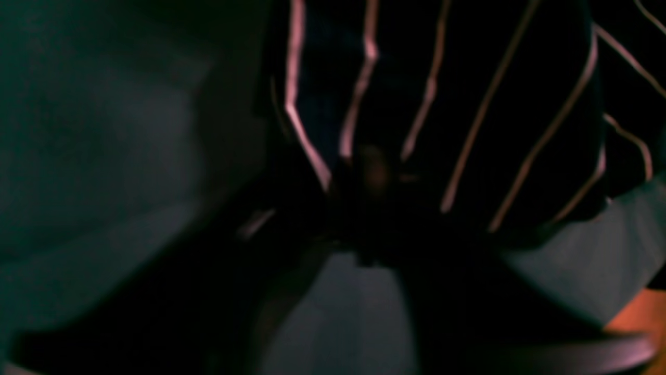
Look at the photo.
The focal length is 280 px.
Prompt: Range to point (x=13, y=259)?
Response: 6.1 centimetres

Prompt: What is the distance between the camera and point (x=125, y=57)?
Response: 7.0 centimetres

Prompt: What is the depth value of point (x=84, y=57)?
Response: 6.6 centimetres

Prompt: Where along the depth axis is point (x=12, y=146), counting from the camera?
Response: 6.1 centimetres

Prompt: Tell me how far into the scene point (x=14, y=133) sits, measured from the camera.
Response: 6.1 centimetres

Prompt: Work out how far point (x=112, y=71) is from the camera's viewpoint.
Response: 6.9 centimetres

Prompt: Point (x=157, y=164) is how far from the camera?
Response: 7.2 centimetres

